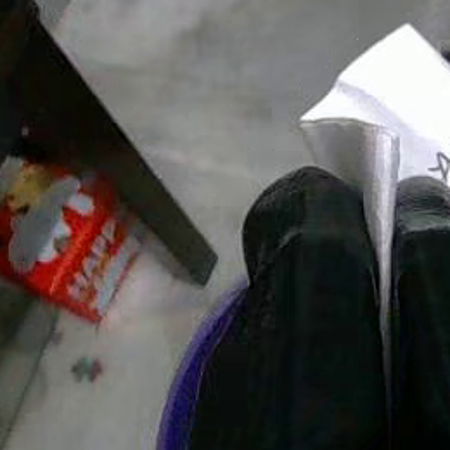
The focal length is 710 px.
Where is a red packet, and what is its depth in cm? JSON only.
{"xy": [57, 237], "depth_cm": 67.3}
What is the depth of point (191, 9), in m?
0.919
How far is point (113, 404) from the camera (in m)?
0.720
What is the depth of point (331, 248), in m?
0.070
